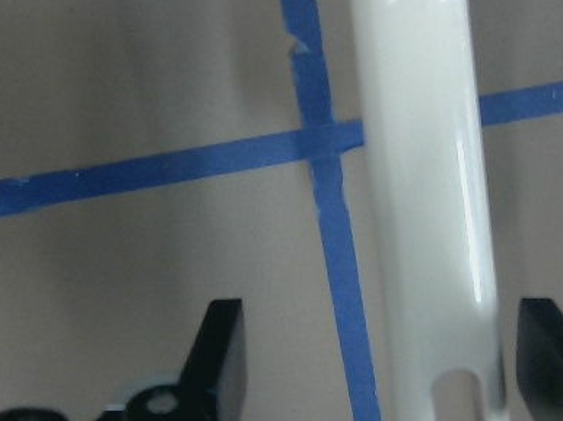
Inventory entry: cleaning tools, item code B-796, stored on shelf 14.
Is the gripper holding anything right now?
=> It doesn't appear to be holding anything; its dark fingers are open, with a long white object between them.
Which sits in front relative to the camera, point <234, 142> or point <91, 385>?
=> Point <234, 142>.
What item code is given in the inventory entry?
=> The item code is B-796.
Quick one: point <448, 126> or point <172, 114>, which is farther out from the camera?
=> Point <172, 114>.
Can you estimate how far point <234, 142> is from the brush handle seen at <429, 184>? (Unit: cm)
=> Approx. 8.0 centimetres.
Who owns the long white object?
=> The photo doesn't show who owns it, so I can't tell.
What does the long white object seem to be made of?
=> It seems to be made of smooth, shiny plastic.
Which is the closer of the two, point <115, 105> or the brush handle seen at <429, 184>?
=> The brush handle seen at <429, 184>.
